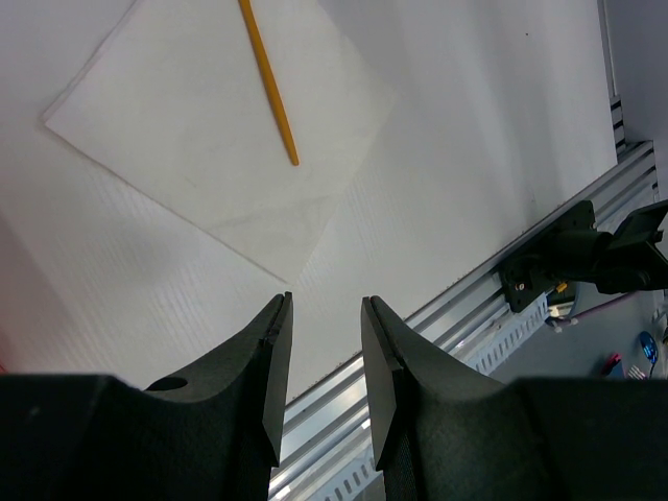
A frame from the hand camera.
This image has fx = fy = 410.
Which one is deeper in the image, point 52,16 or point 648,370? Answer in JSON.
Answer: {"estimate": "point 648,370"}
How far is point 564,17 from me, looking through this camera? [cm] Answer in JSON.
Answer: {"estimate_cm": 50.1}
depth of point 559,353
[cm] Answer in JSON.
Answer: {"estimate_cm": 57.0}
